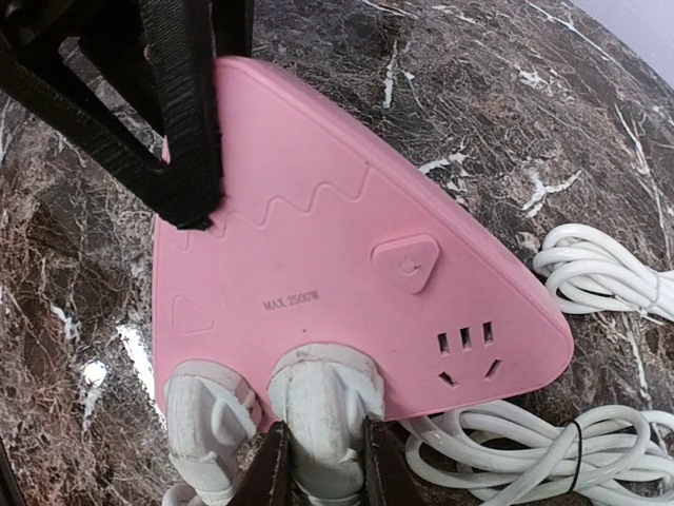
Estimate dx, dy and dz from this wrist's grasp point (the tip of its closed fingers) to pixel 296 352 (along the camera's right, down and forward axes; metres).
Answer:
(-0.009, -0.025, 0.002)

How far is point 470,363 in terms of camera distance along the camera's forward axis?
92 mm

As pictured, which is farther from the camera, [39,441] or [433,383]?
[39,441]

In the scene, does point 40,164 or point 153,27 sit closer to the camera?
point 153,27

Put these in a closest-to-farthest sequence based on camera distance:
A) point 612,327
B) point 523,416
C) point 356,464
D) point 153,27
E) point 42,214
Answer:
point 153,27, point 356,464, point 523,416, point 612,327, point 42,214

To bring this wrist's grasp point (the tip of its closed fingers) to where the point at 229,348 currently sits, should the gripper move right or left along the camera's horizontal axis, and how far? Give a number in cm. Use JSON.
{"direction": "left", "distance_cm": 2.9}

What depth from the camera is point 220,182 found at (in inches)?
3.22

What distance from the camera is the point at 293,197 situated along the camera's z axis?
0.081 m

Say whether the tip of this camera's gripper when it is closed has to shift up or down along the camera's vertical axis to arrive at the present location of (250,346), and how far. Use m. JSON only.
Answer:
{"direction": "up", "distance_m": 0.026}

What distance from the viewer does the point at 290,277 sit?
0.292ft

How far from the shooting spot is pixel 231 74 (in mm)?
72

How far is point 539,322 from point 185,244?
0.097 metres

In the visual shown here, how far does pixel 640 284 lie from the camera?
138 millimetres

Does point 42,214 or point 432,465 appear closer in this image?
point 432,465

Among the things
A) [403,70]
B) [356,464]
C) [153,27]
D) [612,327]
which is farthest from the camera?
[403,70]

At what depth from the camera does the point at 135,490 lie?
0.133 metres

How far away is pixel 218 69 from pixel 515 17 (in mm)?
368

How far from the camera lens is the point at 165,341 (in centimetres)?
10.3

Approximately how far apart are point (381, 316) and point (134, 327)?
138 millimetres

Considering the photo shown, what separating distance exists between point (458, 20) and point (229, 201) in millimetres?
314

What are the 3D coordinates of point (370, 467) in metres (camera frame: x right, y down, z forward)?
(0.010, 0.048, 0.072)

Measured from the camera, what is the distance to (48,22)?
0.052 meters

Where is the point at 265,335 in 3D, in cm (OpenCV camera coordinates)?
(-1.7, 2.2, 9.7)

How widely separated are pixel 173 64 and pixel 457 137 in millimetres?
193

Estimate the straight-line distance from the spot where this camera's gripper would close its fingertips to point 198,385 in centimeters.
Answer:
4.1

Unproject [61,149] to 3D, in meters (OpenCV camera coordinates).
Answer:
(-0.202, -0.079, 0.215)

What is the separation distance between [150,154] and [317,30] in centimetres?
24.6
